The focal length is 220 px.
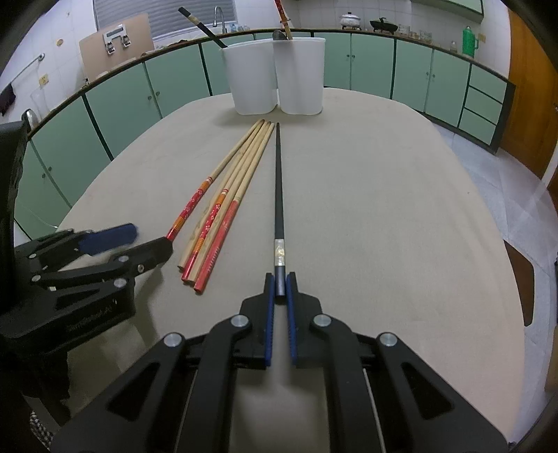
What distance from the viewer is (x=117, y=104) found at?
0.868 metres

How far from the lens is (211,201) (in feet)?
0.569

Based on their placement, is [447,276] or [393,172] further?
[393,172]

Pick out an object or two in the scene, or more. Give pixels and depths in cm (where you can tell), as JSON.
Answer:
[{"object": "desk", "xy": [383, 209], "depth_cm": 15.6}, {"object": "red-handled chopstick", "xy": [283, 19]}, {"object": "black chopstick", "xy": [278, 188], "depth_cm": 17.7}]

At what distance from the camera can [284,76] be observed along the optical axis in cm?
24.5

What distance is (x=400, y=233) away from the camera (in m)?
0.140

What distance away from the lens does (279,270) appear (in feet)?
0.422

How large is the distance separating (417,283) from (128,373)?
0.156m

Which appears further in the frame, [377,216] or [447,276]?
[377,216]

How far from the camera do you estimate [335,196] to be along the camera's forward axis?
170mm

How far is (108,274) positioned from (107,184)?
0.247 metres

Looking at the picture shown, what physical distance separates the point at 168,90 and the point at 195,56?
320 mm

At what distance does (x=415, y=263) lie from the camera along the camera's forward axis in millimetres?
123

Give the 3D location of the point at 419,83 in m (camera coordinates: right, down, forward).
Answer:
(1.270, -1.316, 1.283)

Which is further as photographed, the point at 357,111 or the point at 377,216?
the point at 357,111

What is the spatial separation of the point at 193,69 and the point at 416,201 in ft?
5.334

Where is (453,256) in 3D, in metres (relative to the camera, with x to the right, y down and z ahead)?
(0.131, 0.021, 0.121)

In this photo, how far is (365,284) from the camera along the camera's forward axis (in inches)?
4.72
